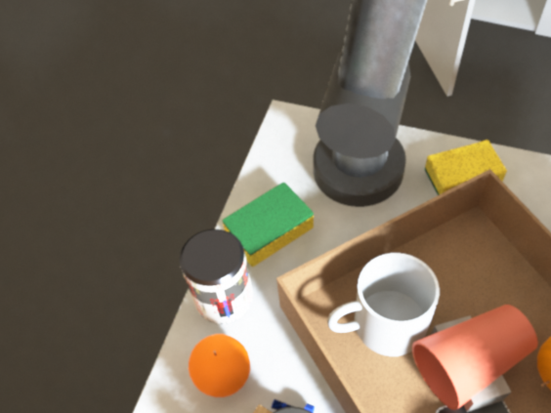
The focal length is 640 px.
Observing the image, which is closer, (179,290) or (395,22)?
(395,22)

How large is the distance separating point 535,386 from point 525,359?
0.031m

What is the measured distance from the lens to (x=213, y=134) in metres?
1.853

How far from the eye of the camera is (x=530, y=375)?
72.3cm

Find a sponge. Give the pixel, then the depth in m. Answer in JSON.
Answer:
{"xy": [462, 165], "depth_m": 0.860}

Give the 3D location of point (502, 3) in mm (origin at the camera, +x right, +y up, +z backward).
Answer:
(710, 635, -2061)

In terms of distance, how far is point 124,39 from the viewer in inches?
82.97

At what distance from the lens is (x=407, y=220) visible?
0.780m

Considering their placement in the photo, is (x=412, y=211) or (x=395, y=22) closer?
(x=395, y=22)

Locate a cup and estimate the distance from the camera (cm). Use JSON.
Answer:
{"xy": [473, 353], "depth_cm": 66.3}

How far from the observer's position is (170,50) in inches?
81.26

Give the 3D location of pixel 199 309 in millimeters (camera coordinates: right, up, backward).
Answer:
(-92, -126, -769)

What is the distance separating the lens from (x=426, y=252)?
32.29 inches

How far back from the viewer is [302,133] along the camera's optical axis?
0.948 m

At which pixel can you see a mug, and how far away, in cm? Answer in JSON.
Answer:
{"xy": [394, 300], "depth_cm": 78.1}

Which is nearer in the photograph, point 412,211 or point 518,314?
point 518,314

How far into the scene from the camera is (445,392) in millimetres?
710

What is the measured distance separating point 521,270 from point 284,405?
339 millimetres

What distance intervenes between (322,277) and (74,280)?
3.305 feet

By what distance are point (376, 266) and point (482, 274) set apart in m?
0.159

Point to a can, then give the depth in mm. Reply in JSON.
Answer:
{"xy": [217, 275], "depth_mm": 697}
